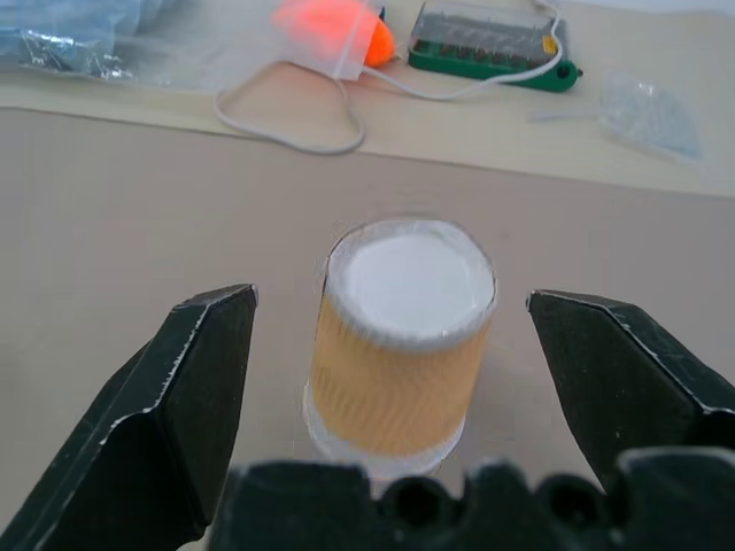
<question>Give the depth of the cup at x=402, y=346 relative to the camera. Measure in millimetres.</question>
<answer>The depth is 129 millimetres.</answer>
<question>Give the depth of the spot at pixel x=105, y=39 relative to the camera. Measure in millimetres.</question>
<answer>The depth is 364 millimetres.</answer>
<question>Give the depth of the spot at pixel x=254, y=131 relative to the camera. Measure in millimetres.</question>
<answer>The depth is 337 millimetres.</answer>
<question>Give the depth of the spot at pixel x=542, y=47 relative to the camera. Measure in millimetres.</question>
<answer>The depth is 419 millimetres.</answer>
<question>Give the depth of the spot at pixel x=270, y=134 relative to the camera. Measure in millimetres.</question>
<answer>The depth is 336 millimetres.</answer>
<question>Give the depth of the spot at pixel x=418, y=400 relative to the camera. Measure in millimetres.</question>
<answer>The depth is 141 millimetres.</answer>
